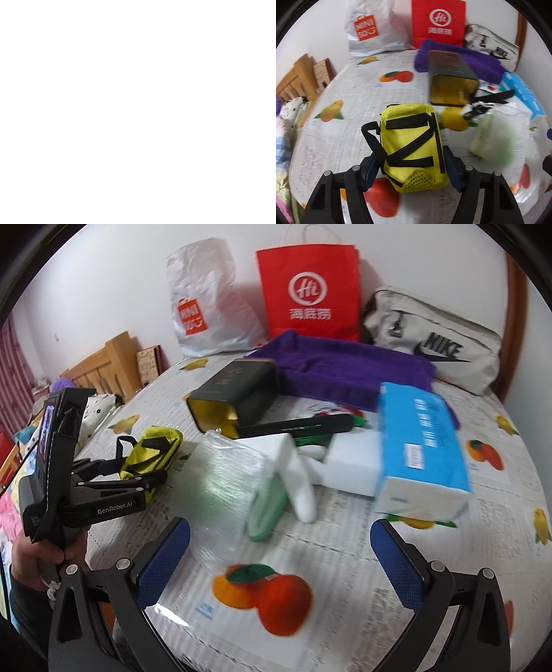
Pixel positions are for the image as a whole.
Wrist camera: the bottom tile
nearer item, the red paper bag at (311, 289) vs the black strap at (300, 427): black strap
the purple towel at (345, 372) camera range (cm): 36.4
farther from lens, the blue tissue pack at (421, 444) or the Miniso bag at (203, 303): Miniso bag
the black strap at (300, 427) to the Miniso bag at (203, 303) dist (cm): 40.8
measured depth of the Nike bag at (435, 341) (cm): 30.5
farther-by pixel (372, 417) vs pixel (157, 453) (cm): 3.6
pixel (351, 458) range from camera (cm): 17.6
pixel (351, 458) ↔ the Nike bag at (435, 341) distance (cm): 38.0
